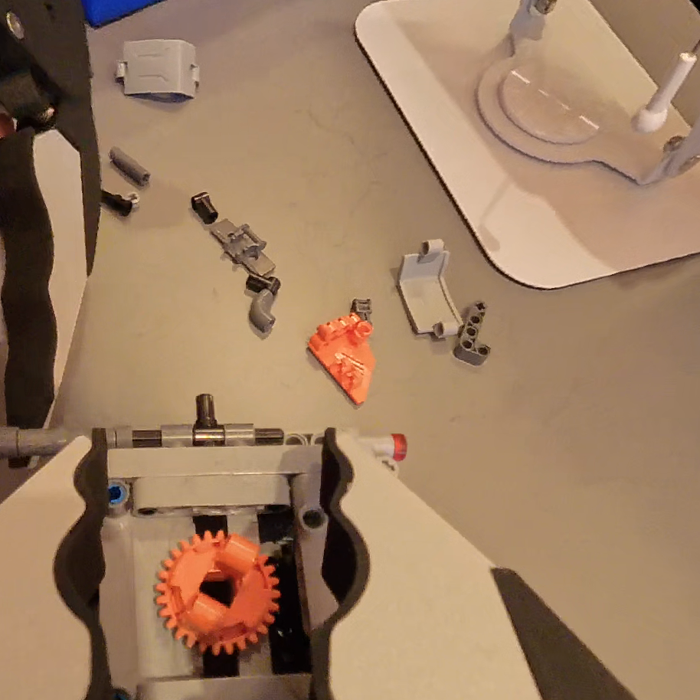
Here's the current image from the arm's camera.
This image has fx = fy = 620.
What's the distance to point (x=631, y=345) from the camera position? Answer in a sentence.
Point (x=631, y=345) is at a depth of 36.0 cm.

Measure the straight-line distance from point (x=191, y=208) to point (x=697, y=291). Answer in a sentence.
Point (x=697, y=291) lies at a distance from point (x=191, y=208) of about 27.2 cm.

By how much does the camera's distance to point (x=632, y=6) exceed its distance to point (x=85, y=528)? Answer in a sentence.
The camera's distance to point (x=632, y=6) is greater than its distance to point (x=85, y=528) by 44.2 cm.

Which of point (x=475, y=69) and point (x=191, y=208) is at the greater distance from the camera? Answer in a sentence.
Between point (x=191, y=208) and point (x=475, y=69), the one that lies farther from the camera is point (x=475, y=69).

For point (x=697, y=291) and point (x=35, y=426), whose distance to the camera is larger? Answer in a sentence.
Ranking point (x=697, y=291) and point (x=35, y=426) by depth, the farther comes out as point (x=697, y=291).

Say how far point (x=475, y=69) is from point (x=85, y=528). Answer in a sentence.
distance from point (x=475, y=69) to point (x=85, y=528) is roughly 41.7 cm

Please compute the straight-line distance between point (x=632, y=6) and point (x=631, y=345). Answer in a sentence.
Measured in 3D, the distance from point (x=632, y=6) to point (x=631, y=345) is 28.1 cm.

